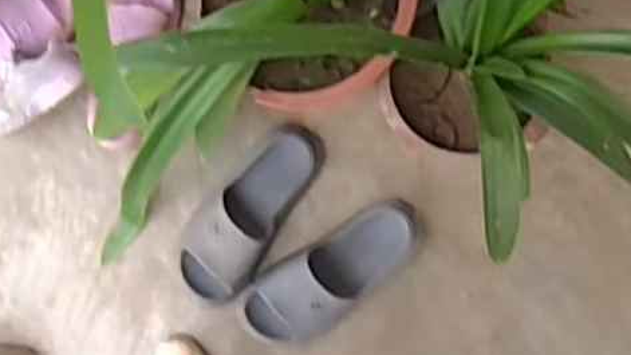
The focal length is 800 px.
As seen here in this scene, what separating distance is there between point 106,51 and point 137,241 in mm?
508

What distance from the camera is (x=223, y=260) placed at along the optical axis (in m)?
1.091

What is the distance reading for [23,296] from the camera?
44.66 inches

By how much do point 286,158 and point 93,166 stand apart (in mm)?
282

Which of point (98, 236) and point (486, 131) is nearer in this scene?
point (486, 131)

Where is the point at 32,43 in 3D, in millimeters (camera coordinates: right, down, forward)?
(-391, -185, 1081)

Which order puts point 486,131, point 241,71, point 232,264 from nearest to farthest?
point 486,131 → point 241,71 → point 232,264

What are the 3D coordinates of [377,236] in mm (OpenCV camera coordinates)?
(83, 81, 1096)

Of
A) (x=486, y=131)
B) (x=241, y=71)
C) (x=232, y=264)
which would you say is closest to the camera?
(x=486, y=131)

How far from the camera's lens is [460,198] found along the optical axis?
44.49 inches

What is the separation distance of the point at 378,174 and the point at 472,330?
25.7cm

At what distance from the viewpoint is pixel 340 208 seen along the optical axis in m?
1.156

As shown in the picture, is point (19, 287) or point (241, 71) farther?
point (19, 287)

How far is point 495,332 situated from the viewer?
1.135m

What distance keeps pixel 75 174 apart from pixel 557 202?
0.680 meters

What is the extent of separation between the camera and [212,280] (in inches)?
43.68

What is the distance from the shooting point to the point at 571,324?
112.5 centimetres

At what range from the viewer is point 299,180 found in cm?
112.4

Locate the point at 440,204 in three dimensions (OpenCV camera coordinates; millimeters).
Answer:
(174, 38, 1139)

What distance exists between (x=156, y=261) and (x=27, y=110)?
0.917 feet

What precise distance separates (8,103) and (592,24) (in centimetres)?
81.0

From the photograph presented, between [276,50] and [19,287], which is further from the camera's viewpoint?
[19,287]

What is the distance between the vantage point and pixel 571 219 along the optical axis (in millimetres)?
1117
